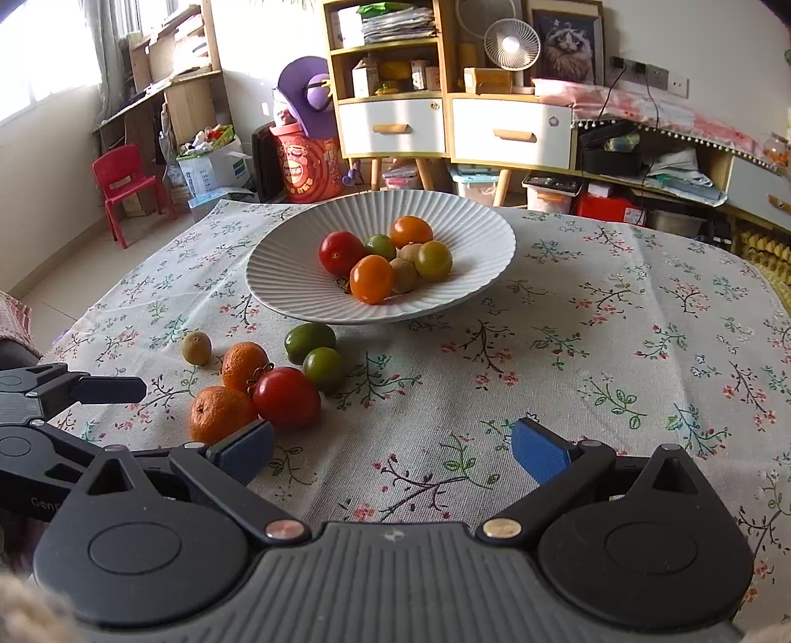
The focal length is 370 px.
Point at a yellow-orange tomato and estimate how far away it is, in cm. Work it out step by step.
Location: (372, 277)
Edge pixels: (354, 296), (388, 262)
Apparent size = sqrt((388 - 354)^2 + (296 - 262)^2) = 48 px
Real size: about 3.2 cm
Depth = focal length * real size / apparent size = 370 * 3.2 / 48 = 24.7 cm
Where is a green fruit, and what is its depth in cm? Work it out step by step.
Location: (311, 336)
Edge pixels: (286, 352), (331, 328)
Apparent size = sqrt((331 - 286)^2 + (352 - 328)^2) = 51 px
Real size: about 3.2 cm
Depth = focal length * real size / apparent size = 370 * 3.2 / 51 = 23.2 cm
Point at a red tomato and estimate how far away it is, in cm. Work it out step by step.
Location: (286, 398)
Edge pixels: (286, 366), (286, 429)
Apparent size = 429 - 366 = 63 px
Real size: about 3.3 cm
Depth = focal length * real size / apparent size = 370 * 3.3 / 63 = 19.4 cm
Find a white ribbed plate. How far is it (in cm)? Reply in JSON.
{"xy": [286, 277], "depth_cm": 27.0}
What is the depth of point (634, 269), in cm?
27.1
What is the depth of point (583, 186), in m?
0.944
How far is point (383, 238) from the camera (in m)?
0.292
